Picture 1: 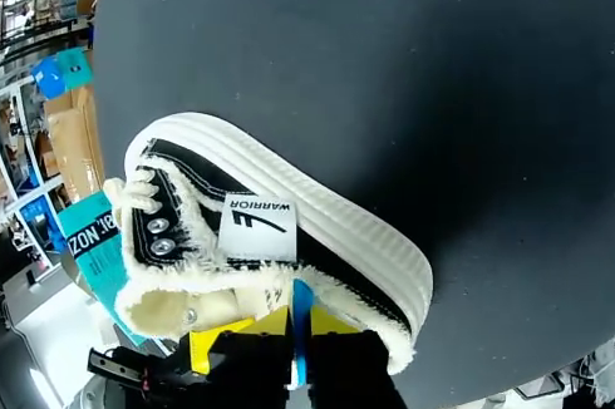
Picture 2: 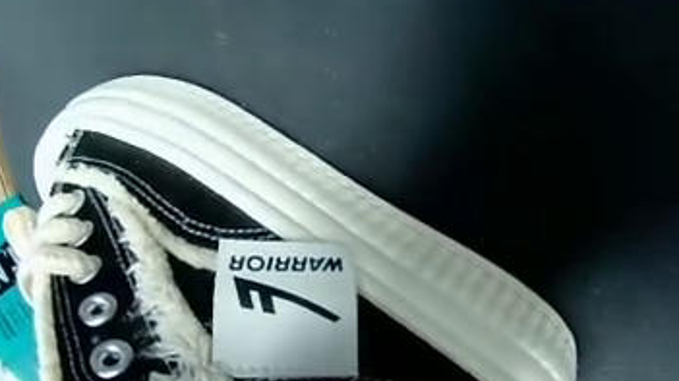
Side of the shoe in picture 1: left.
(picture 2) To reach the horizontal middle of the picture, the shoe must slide right.
